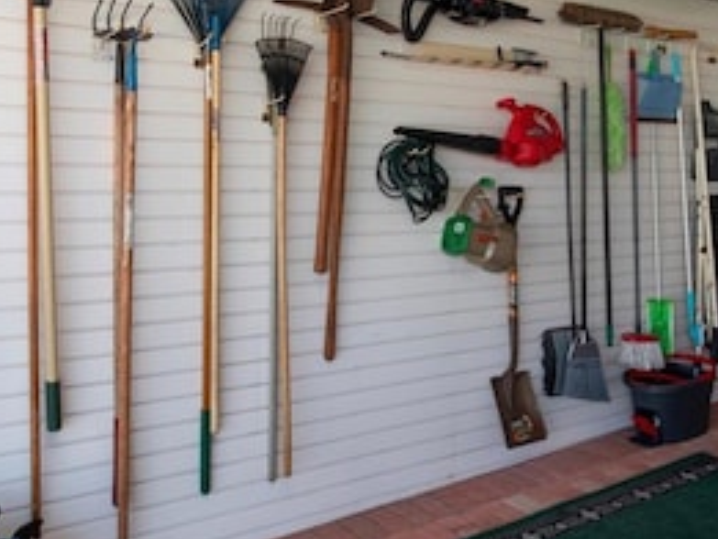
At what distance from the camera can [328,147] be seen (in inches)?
113

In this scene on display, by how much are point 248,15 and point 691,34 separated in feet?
8.71

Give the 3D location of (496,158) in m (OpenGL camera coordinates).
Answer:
(0.59, 0.49, -3.50)

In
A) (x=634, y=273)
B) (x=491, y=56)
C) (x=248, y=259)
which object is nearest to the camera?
(x=248, y=259)

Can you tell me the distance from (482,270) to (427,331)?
1.25ft

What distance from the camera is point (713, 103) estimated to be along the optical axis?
15.0ft

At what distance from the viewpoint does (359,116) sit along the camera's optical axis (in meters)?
3.05

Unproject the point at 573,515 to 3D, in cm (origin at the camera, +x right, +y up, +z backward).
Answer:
(82, -92, -330)

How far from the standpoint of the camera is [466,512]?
332cm

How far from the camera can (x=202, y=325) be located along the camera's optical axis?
275cm

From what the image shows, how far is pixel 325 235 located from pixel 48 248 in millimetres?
984

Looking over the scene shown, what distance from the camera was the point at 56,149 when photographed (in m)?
2.38

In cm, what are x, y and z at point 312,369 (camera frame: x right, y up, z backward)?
(-17, -35, -305)

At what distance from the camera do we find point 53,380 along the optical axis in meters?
2.41

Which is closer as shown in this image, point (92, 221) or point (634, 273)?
point (92, 221)

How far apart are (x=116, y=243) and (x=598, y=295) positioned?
2.48 m

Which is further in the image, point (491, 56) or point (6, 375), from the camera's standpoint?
point (491, 56)

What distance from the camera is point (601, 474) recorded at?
12.1 ft

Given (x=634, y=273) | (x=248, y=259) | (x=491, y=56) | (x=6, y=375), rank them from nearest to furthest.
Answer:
(x=6, y=375) < (x=248, y=259) < (x=491, y=56) < (x=634, y=273)

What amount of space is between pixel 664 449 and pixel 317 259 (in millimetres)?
2072

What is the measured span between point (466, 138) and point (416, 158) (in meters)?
0.29

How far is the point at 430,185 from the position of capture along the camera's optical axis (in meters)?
3.16
